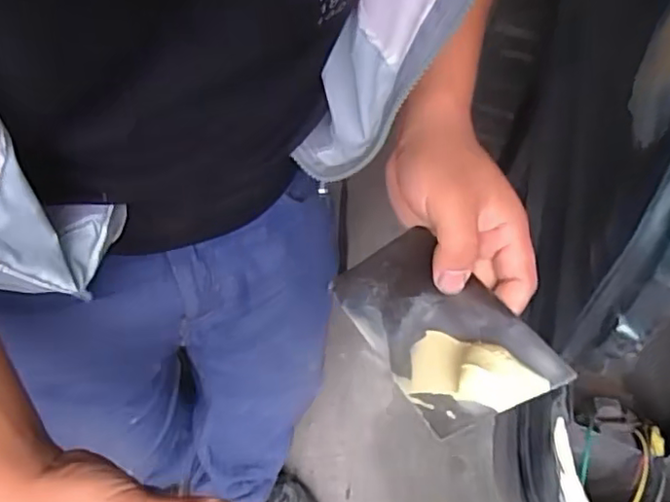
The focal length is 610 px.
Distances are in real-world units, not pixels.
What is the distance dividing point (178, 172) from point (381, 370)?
988 millimetres

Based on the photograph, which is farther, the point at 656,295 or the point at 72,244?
the point at 656,295

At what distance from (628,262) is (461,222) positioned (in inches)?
5.39

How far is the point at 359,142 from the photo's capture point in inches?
15.01

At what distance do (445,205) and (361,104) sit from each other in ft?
0.251

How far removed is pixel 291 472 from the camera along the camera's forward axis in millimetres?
1125

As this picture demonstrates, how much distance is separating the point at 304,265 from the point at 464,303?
298 millimetres

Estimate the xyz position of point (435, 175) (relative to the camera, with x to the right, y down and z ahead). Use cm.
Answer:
(5.5, -4.2, 34.2)

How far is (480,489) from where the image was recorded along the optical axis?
1162 millimetres

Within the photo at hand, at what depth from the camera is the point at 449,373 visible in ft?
1.068

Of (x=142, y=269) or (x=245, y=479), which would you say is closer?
(x=142, y=269)

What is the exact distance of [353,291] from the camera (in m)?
0.386

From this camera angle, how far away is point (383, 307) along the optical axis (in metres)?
0.370

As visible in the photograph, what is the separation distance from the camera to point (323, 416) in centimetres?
120.0

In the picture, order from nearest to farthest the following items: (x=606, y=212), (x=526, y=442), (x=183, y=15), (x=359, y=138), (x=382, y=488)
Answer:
1. (x=183, y=15)
2. (x=359, y=138)
3. (x=606, y=212)
4. (x=526, y=442)
5. (x=382, y=488)

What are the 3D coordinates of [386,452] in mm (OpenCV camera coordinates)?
(98, 389, 1185)

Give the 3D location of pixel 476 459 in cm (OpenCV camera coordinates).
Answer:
(27.0, 40.0, 118.8)

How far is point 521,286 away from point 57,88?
25.5cm

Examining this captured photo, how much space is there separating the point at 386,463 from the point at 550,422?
74.7cm

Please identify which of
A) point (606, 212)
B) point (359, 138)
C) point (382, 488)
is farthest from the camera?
point (382, 488)

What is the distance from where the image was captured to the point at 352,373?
4.099ft

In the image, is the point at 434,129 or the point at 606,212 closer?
the point at 434,129

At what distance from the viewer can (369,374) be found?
127.1 centimetres
